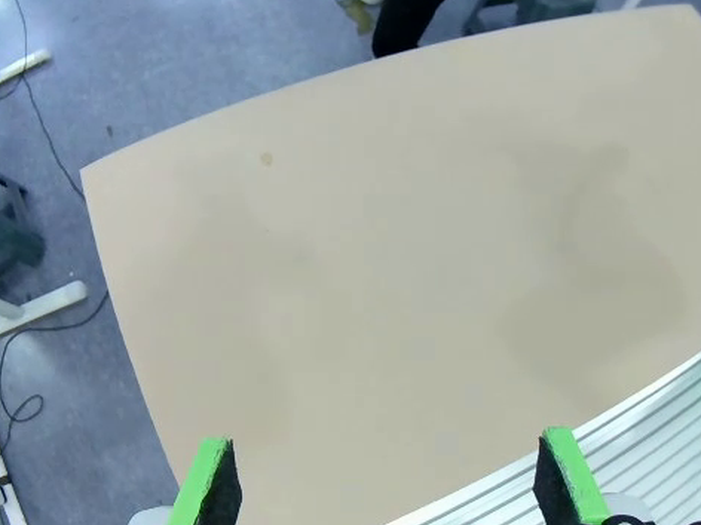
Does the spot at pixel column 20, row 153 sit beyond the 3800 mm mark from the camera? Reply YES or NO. NO
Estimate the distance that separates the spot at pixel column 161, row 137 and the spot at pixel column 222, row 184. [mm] 125
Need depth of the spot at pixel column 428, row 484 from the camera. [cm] 61.4
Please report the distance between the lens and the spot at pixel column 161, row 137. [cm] 73.0
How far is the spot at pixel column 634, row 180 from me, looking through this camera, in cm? 75.2
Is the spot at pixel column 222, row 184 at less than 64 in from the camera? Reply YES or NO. YES
